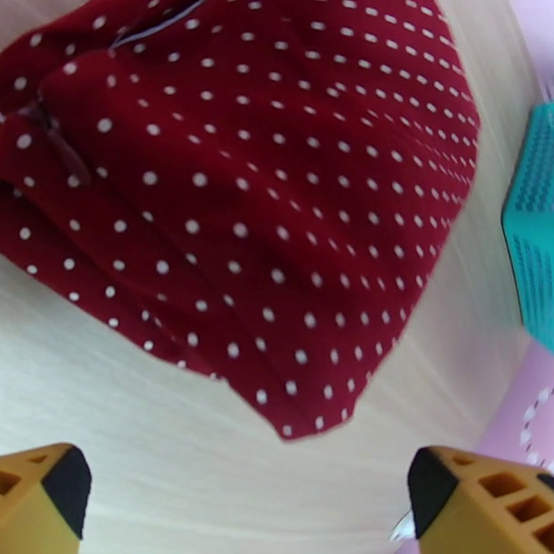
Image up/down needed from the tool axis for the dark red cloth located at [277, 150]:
Up
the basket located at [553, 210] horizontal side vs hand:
Right
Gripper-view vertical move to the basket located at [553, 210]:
Up
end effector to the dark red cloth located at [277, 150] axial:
0.06 meters
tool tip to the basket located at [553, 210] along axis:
0.19 meters
